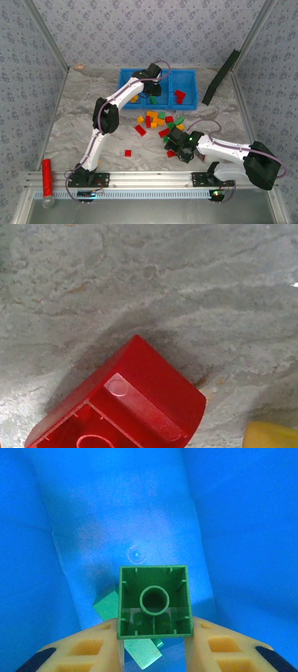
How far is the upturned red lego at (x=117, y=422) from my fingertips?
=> 1.6 centimeters
